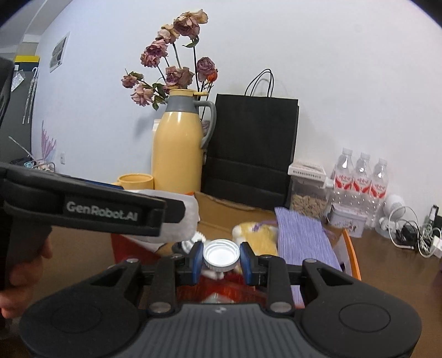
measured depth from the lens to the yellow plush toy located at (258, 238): 0.249 meters
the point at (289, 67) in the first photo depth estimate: 0.540 meters
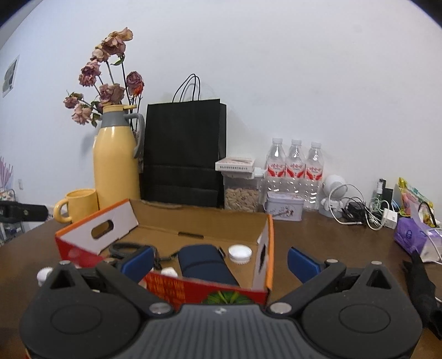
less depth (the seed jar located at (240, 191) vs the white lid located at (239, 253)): the white lid
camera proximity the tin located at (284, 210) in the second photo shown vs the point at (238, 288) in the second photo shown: the point at (238, 288) in the second photo shown
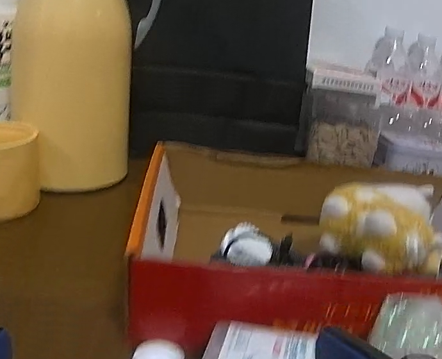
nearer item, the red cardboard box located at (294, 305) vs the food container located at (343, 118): the red cardboard box
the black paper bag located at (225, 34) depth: 0.618 meters
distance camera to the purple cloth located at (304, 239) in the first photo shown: 0.257 meters
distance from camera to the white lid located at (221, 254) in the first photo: 0.121 meters
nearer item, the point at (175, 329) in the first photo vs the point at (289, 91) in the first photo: the point at (175, 329) in the first photo
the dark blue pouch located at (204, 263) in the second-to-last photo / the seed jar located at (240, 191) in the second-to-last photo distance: 0.312 meters
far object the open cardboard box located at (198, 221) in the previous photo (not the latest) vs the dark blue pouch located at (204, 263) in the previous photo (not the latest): the open cardboard box
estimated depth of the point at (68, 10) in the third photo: 0.457 meters
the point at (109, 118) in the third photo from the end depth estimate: 0.915 meters
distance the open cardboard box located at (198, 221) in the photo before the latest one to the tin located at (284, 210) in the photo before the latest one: 0.251 meters
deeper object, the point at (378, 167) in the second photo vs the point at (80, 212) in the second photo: the point at (378, 167) in the second photo
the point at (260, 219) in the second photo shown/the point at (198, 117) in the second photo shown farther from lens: the point at (198, 117) in the second photo shown
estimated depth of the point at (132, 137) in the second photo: 0.524 meters
